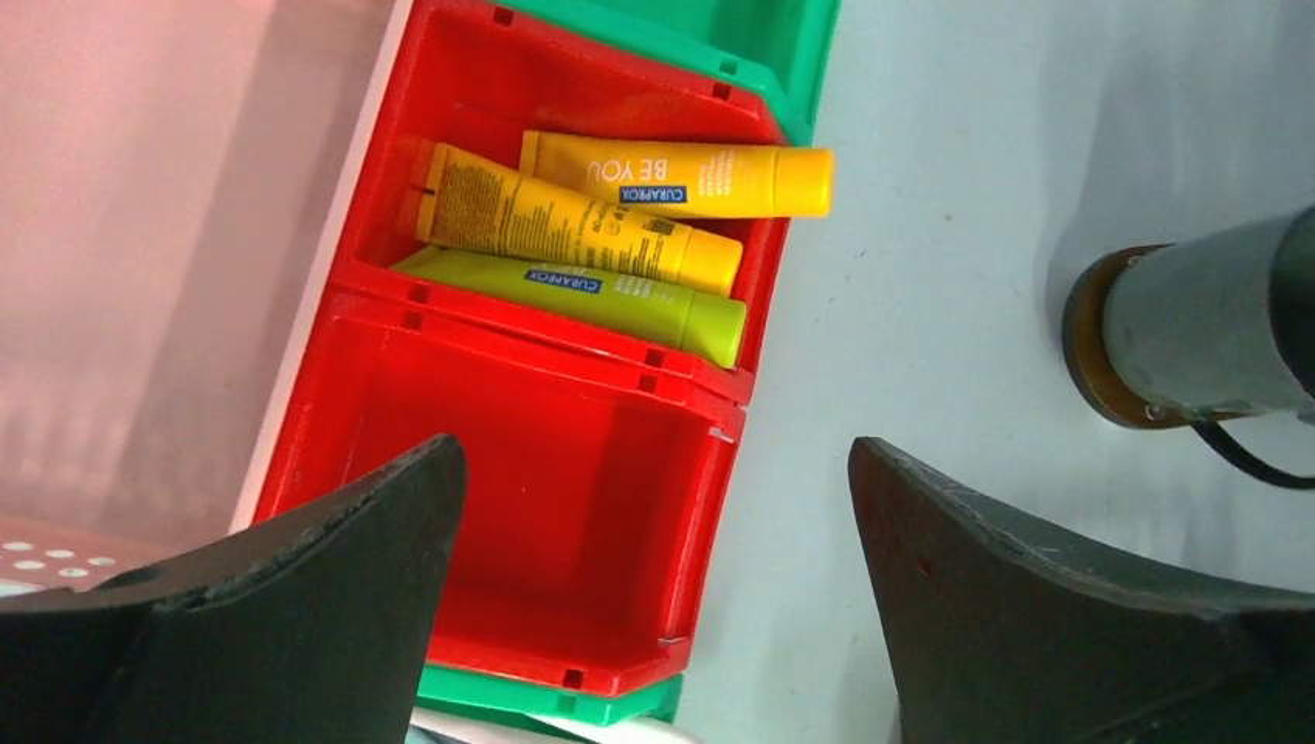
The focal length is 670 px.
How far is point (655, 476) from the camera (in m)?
0.32
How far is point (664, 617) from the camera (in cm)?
28.4
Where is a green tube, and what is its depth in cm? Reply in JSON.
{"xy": [673, 316], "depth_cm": 26.8}
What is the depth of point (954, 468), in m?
0.36
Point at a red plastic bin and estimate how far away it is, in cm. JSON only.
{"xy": [596, 419], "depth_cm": 32.2}
